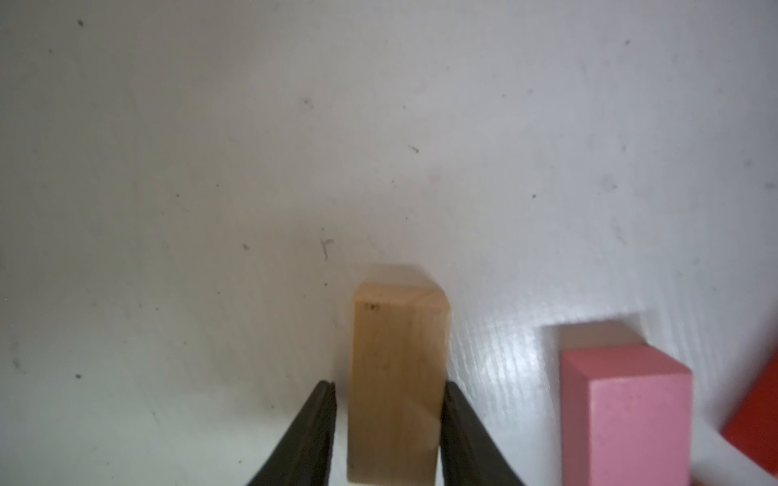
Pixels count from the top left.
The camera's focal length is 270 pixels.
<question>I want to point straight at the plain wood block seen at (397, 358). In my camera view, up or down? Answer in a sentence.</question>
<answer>I'd say up.</answer>
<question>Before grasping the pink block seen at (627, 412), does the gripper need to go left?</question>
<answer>no</answer>
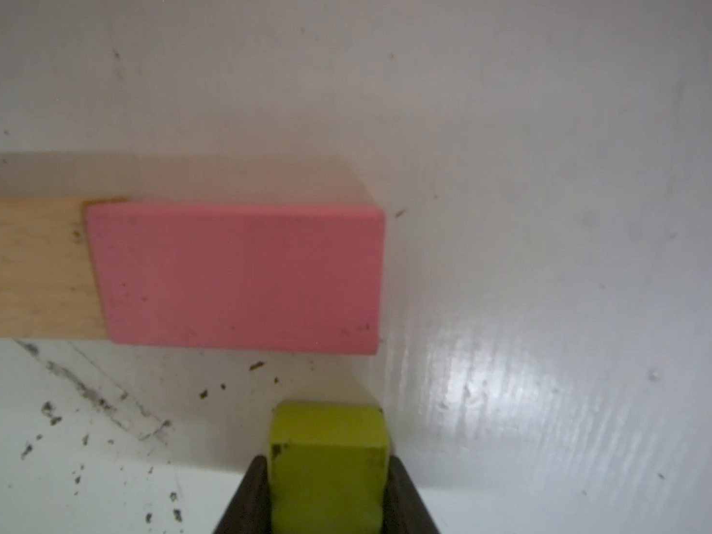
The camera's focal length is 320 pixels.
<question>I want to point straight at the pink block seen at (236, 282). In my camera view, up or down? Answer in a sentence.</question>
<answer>I'd say up.</answer>
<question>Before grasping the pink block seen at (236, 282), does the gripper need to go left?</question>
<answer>yes</answer>
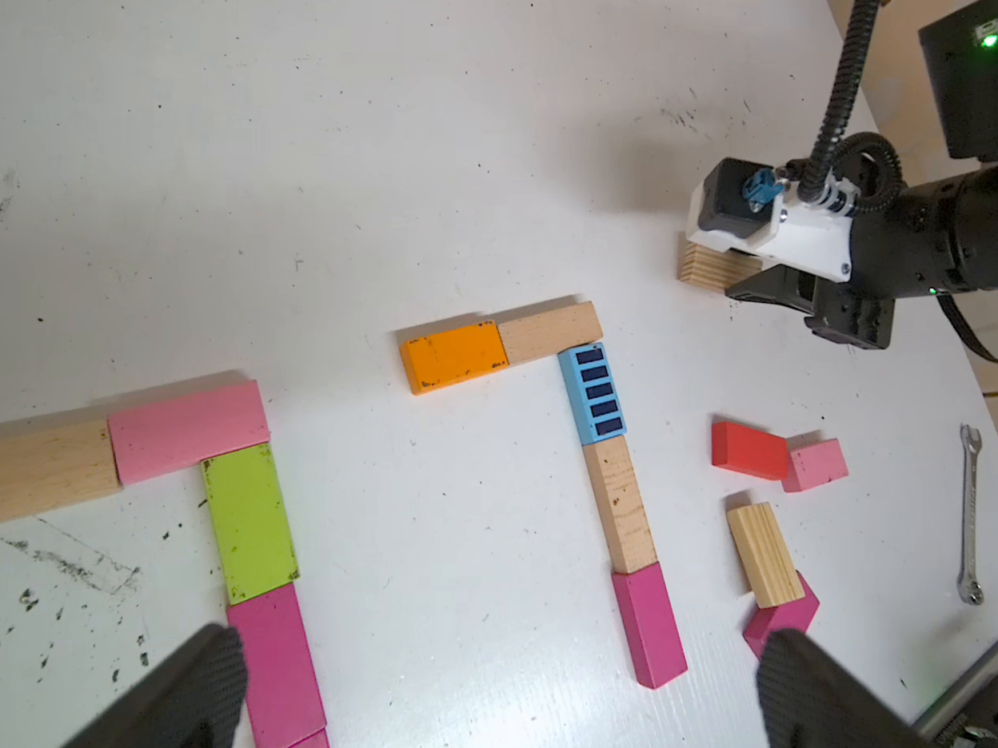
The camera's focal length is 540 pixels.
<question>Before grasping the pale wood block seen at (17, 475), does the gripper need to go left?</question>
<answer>yes</answer>
